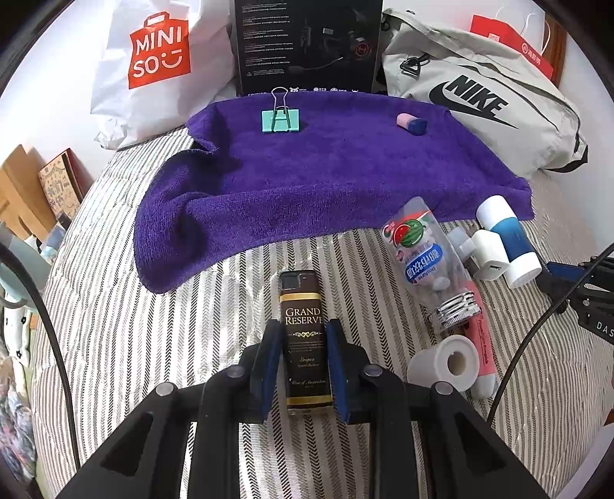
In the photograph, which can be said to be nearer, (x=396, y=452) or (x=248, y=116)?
(x=396, y=452)

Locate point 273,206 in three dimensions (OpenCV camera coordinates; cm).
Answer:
(-1.8, -3.5, 13.6)

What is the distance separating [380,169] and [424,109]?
0.605ft

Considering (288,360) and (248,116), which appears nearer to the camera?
(288,360)

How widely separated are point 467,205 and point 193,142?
0.805 ft

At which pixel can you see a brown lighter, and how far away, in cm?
[304,338], 11.4 cm

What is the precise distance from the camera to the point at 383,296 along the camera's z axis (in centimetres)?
13.9

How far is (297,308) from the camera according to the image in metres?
0.125

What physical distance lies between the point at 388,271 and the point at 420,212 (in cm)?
4.4

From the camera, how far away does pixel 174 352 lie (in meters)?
0.118

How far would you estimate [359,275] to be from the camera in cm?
14.6

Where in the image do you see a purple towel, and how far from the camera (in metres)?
[326,169], 0.197 metres

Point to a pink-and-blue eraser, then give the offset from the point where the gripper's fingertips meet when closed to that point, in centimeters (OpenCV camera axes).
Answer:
[411,124], offset (14.0, -21.8, 10.9)

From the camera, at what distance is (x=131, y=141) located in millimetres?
248

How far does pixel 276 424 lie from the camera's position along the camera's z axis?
0.100 metres

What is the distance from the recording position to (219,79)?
242mm

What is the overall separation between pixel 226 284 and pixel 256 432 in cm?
9.0

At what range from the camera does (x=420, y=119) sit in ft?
0.790

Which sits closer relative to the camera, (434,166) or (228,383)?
(228,383)

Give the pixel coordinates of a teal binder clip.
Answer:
(281, 119)

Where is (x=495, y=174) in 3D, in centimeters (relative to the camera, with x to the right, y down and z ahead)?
(22.5, -10.7, 19.2)
